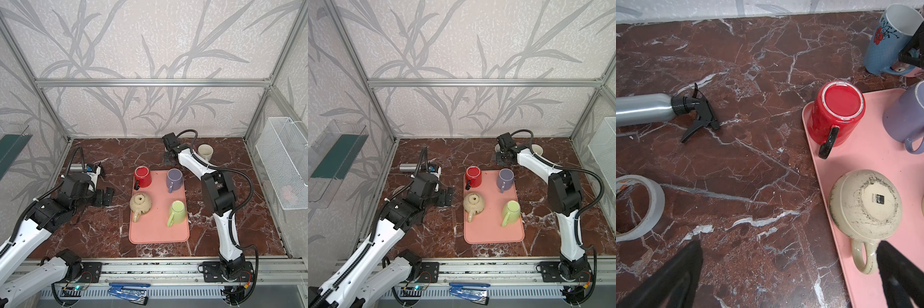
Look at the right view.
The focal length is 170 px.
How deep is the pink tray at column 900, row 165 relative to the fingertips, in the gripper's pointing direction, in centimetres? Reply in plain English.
In the pointing direction, the distance still to close between the jaws and the pink tray at column 900, row 165 is 23.7 cm.
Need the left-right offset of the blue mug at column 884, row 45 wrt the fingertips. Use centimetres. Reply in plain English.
The off-center distance of the blue mug at column 884, row 45 from the gripper centerline is 19.1 cm right.
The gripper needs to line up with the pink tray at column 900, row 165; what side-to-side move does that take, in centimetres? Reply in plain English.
Relative to the jaws, the side-to-side position of the pink tray at column 900, row 165 is 22.4 cm right.
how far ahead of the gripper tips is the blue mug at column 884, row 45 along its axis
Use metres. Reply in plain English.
Along the tool axis, the blue mug at column 884, row 45 sits beyond the tool tip by 0.332 m.
